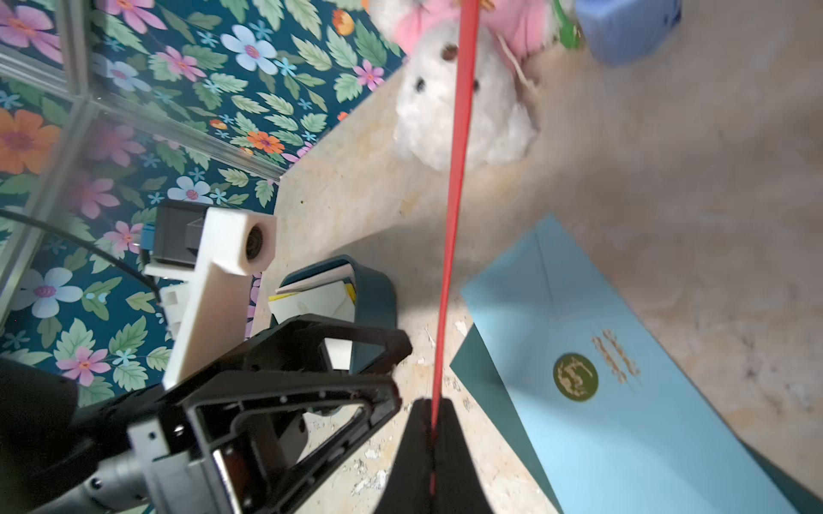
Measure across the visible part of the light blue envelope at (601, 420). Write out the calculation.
Physical span ≈ 10.8 cm
Opposite edges: (544, 469), (673, 362)
Apparent span = √((673 − 544)² + (469 − 362)²) = 168 px
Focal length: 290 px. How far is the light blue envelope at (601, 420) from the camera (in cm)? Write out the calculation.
Depth = focal length × physical span ÷ apparent span = 290 × 10.8 ÷ 168 = 18.6 cm
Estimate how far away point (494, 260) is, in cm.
27.3
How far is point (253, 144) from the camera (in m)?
0.753
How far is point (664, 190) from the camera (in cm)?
19.3
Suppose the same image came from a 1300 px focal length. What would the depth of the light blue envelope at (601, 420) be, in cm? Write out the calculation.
Depth = focal length × physical span ÷ apparent span = 1300 × 10.8 ÷ 168 = 83.6 cm
